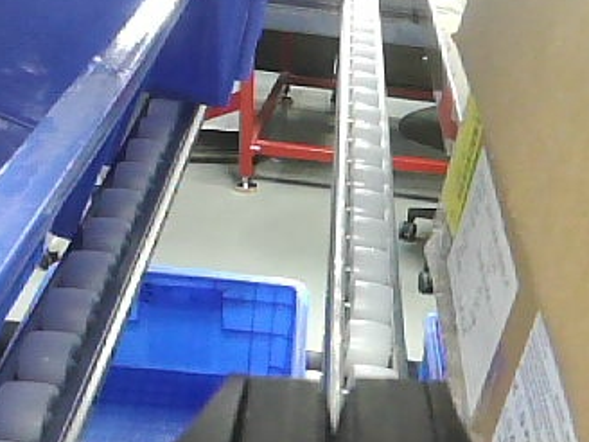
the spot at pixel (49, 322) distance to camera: 18.3 inches
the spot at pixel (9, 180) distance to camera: 10.5 inches
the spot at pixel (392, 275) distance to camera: 21.2 inches
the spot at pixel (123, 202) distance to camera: 22.3 inches
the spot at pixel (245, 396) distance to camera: 4.3 inches
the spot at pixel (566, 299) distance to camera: 8.8 inches
